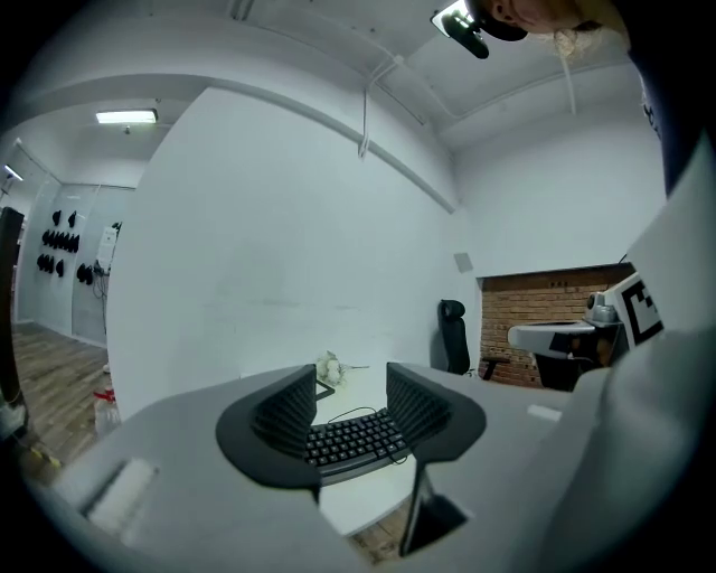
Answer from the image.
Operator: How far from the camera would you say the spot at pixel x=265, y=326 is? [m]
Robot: Approximately 0.599 m.
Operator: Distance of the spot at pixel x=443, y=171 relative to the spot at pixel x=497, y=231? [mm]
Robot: approx 880 mm
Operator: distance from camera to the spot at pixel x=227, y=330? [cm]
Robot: That's 51.6 cm.
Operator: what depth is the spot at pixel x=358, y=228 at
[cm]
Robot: Around 88.7 cm.
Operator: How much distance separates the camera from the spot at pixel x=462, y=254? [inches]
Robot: Roughly 59.6 in.
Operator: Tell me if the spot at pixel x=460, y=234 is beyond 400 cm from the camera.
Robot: no
